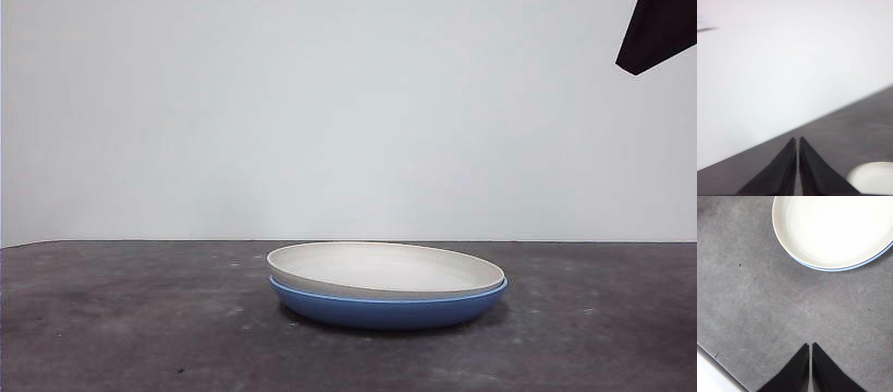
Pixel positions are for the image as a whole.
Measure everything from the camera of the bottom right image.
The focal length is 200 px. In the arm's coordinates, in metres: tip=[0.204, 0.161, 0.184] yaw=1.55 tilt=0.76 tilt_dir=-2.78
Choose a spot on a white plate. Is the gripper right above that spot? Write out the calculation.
White plate: at (841, 229)
Where the gripper would land: (848, 360)
Error right in the image ≈ 0.002 m
Error up in the image ≈ 0.193 m
Image right, in the arm's axes = (cos(yaw), sin(yaw)) = (cos(1.55), sin(1.55)) = (0.021, 1.000)
Image up, in the arm's axes = (-sin(yaw), cos(yaw)) = (-1.000, 0.021)
Move = error right × image right + error up × image up = 0.002 × (0.021, 1.000) + 0.193 × (-1.000, 0.021) = (-0.193, 0.006) m
New position = tip + move = (0.204, 0.161) + (-0.193, 0.006) = (0.011, 0.167) m
Length of the move = √((-0.193)² + 0.006²) = 0.193 m
Lined up (within 0.02 m)? 0.193 ≥ 0.02, so no
